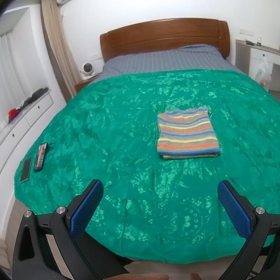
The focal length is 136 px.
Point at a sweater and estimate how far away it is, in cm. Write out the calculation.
Location: (188, 136)
Endpoints: (158, 135), (214, 130)
Span in the image = √((214 - 158)² + (135 - 130)²) = 56 px
Real span ≈ 18.2 cm
Depth = focal length · real span / span in the image = 136 · 18.2 / 56 = 44.2 cm
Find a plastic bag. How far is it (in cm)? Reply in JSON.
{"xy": [263, 72], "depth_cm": 119.4}
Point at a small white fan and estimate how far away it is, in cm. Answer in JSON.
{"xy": [87, 69], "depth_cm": 176.9}
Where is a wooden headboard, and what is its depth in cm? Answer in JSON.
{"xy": [165, 36], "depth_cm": 144.1}
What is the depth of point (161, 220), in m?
0.272
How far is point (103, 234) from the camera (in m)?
0.254
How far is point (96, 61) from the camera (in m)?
1.797
